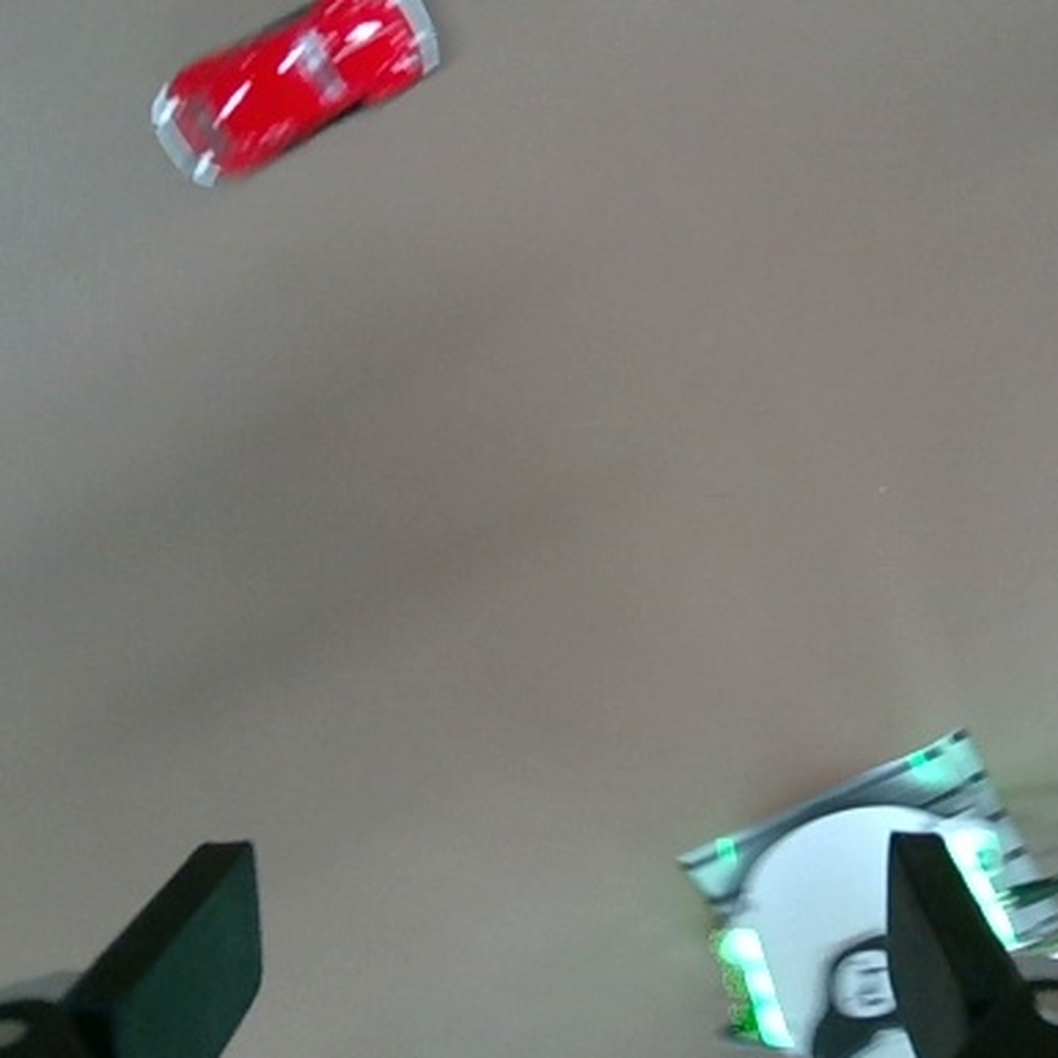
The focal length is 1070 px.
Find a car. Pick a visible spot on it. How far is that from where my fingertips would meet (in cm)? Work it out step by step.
Where the fingertips would meet: pixel (579, 857), depth ≈ 16.4 cm
Car: pixel (358, 45), depth ≈ 42.8 cm
Forward = object depth − fingertip depth = 42.8 − 16.4 = 26.4 cm
Right of the fingertips ≈ -10.6 cm
Down from the fingertips ≈ -22.7 cm
Straight-line distance = √(forward² + right² + down²) = √(26.4² + (-10.6)² + (-22.7)²) = 36.4 cm
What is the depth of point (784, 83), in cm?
47.2
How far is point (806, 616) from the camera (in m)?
0.598
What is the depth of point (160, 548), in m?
0.533
